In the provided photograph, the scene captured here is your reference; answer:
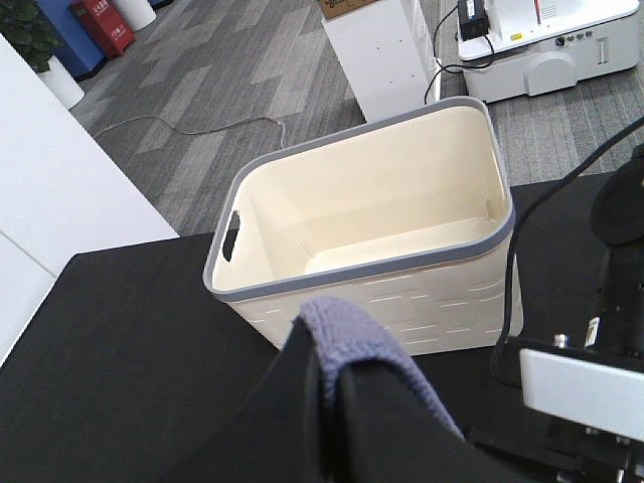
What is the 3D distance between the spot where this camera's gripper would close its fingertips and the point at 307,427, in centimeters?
4.9

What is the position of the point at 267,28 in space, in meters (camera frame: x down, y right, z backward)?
(-1.432, -0.397, -3.745)

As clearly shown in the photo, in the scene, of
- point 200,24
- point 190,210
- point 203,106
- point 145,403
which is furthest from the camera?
point 200,24

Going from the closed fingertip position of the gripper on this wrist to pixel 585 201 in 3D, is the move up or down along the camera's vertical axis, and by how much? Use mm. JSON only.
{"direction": "up", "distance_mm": 56}

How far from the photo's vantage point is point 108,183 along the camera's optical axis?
4.775 feet

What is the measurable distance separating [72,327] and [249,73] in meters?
2.66

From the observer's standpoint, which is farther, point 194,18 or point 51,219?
point 194,18

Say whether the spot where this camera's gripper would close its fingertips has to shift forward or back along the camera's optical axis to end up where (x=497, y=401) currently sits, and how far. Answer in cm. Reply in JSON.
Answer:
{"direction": "forward", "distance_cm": 44.7}

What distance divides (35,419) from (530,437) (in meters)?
0.77

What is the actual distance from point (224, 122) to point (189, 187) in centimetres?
56.7

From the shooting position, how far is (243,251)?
710 millimetres

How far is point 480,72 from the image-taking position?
209.1cm

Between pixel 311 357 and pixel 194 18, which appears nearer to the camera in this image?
pixel 311 357

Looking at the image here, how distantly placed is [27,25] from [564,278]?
14.716ft

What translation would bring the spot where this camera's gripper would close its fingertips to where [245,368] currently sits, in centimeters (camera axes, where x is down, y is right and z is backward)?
(18.6, -10.9, -60.6)

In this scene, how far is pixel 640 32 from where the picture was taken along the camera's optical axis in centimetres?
196.5

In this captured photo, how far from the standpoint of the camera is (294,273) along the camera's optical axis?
83.3cm

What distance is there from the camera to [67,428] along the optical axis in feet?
2.61

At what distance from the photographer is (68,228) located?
124.7 centimetres

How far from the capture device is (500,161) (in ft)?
1.87

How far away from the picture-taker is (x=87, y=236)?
4.268ft

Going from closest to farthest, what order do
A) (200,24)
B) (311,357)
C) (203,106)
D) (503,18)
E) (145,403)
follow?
(311,357), (145,403), (503,18), (203,106), (200,24)

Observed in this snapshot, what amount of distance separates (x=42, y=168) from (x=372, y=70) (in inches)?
56.65

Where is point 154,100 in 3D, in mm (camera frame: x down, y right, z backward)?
(-886, -1228, -3704)

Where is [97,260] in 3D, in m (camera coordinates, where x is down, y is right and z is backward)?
(0.088, -0.486, -1.090)

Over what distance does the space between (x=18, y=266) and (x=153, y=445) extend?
0.59 meters

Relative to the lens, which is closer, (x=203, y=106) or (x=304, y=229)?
(x=304, y=229)
